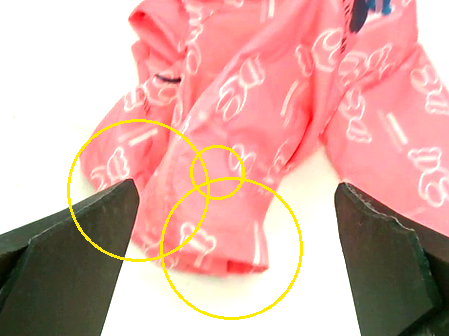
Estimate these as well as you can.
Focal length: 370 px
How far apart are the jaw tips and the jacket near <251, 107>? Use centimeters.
21.0
